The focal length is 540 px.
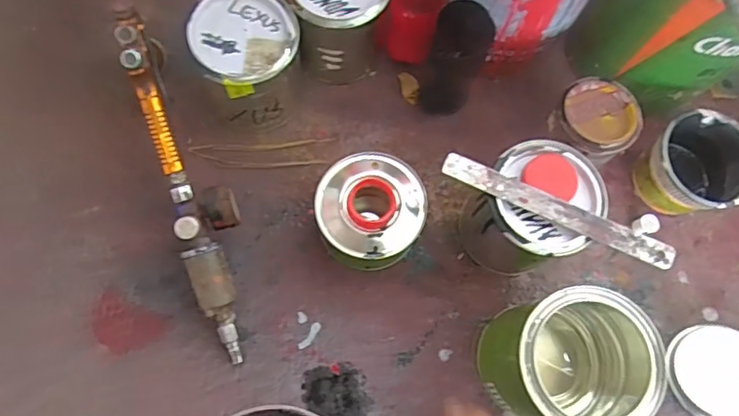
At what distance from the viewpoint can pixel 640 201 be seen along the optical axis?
577mm

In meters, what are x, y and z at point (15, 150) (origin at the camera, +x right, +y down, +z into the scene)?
(-0.370, -0.061, 0.568)

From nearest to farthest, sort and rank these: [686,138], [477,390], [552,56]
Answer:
[477,390] < [686,138] < [552,56]

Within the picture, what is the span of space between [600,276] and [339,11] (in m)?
0.369

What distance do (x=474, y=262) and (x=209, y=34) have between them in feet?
1.095

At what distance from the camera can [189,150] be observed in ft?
1.854

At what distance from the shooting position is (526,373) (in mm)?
397

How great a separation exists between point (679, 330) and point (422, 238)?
0.900ft

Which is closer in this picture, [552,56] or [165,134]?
[165,134]

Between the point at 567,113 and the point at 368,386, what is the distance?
12.32 inches

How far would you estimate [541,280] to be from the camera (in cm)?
55.1

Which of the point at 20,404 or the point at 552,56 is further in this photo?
the point at 552,56

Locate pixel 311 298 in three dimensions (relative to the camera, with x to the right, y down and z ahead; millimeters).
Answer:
(-57, 90, 536)

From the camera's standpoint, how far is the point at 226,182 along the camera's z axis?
560 mm

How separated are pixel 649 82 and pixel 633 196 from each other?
11.9cm

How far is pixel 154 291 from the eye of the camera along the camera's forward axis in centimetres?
52.7

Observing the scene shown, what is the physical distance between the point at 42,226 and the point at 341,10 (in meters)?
0.366

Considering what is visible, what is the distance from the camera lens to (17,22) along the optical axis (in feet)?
1.963

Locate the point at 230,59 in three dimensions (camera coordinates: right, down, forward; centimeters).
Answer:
(-12.4, -13.3, 48.7)

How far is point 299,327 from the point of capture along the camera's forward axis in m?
0.526

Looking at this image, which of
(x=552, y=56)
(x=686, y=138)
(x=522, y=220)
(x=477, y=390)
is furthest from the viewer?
(x=552, y=56)

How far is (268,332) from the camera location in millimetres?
523

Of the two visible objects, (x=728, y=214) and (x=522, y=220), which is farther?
(x=728, y=214)
